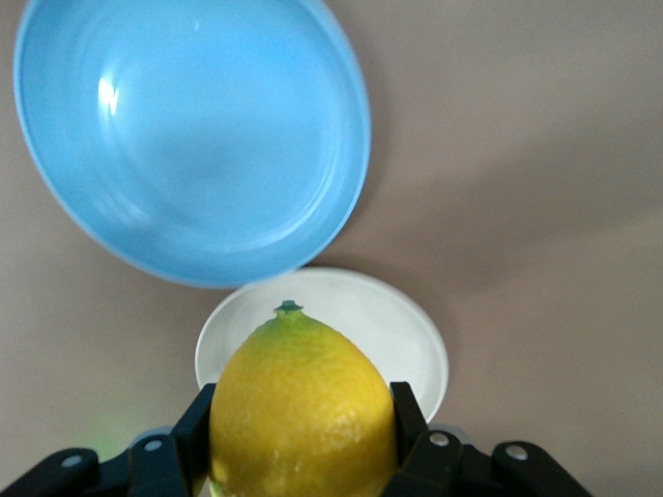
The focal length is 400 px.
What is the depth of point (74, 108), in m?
0.247
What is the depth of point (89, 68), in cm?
23.8
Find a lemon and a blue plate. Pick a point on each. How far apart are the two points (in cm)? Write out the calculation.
Lemon: at (303, 427), depth ≈ 11.3 cm
Blue plate: at (197, 132), depth ≈ 25.6 cm
Difference across the image ≈ 14.9 cm
Depth difference = 25.6 - 11.3 = 14.3 cm
Straight-line distance = √(difference across the image² + depth difference²) = √(14.9² + 14.3²) = 20.7 cm
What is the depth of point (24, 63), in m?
0.225
